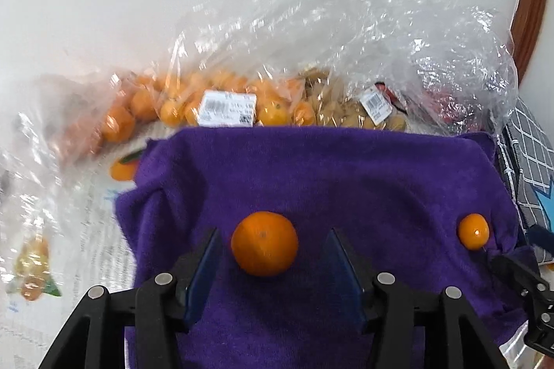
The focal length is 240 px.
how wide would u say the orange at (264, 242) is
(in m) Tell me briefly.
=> The orange at (264, 242): about 0.041 meters.
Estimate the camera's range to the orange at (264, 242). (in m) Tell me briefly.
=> 0.136 meters.
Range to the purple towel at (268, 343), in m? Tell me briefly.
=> Roughly 0.120 meters from the viewpoint.
